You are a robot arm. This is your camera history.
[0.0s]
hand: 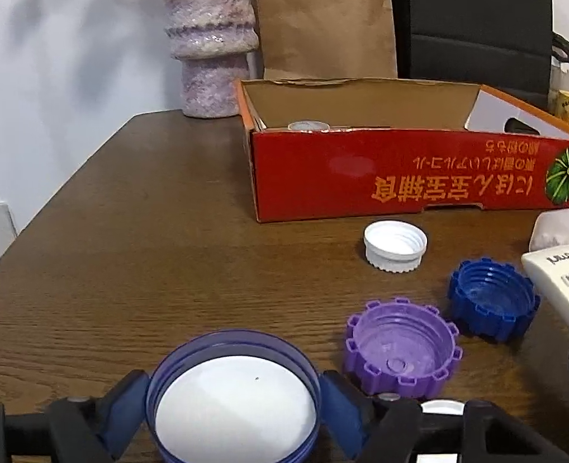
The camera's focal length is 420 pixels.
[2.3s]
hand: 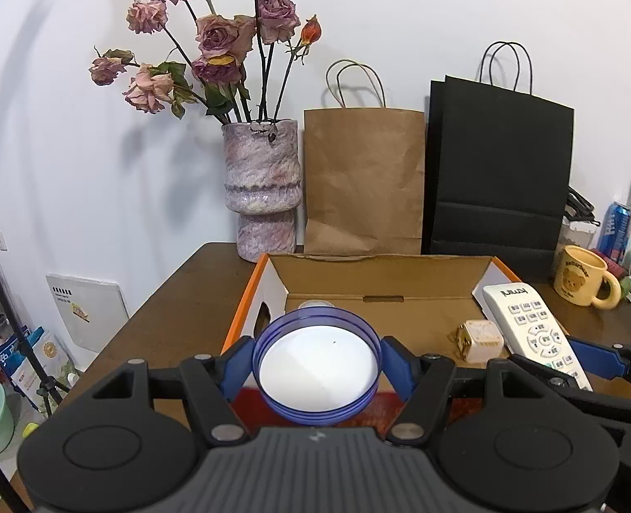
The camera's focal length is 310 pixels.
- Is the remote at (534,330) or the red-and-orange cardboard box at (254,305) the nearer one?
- the remote
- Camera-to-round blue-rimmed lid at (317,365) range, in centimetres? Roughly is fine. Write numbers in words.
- fourteen centimetres
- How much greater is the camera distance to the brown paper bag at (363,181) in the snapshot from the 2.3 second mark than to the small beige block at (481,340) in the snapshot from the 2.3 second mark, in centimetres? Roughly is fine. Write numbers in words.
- twenty centimetres
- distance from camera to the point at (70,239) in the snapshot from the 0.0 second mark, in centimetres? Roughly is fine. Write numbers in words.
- twenty-nine centimetres
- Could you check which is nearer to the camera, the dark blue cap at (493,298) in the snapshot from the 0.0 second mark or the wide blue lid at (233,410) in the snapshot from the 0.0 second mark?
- the wide blue lid
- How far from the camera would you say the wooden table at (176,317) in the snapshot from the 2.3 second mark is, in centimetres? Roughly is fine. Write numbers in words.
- thirty-eight centimetres
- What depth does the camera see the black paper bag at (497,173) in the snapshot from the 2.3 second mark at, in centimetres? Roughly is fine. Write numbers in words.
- forty centimetres
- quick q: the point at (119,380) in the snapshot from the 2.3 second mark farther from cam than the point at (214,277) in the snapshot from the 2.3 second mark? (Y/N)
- N
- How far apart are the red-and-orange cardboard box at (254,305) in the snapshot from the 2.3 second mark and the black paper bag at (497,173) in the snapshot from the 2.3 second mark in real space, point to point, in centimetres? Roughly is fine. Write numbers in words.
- forty centimetres
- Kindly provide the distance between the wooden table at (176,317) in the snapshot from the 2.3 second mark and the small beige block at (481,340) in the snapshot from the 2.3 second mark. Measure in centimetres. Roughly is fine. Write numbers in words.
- thirty-seven centimetres
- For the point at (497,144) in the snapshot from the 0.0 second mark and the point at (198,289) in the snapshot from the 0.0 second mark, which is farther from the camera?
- the point at (497,144) in the snapshot from the 0.0 second mark
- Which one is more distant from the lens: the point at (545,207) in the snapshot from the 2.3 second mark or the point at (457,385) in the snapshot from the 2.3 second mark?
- the point at (545,207) in the snapshot from the 2.3 second mark
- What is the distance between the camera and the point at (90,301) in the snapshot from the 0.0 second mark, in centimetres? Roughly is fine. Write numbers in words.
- twenty-three centimetres
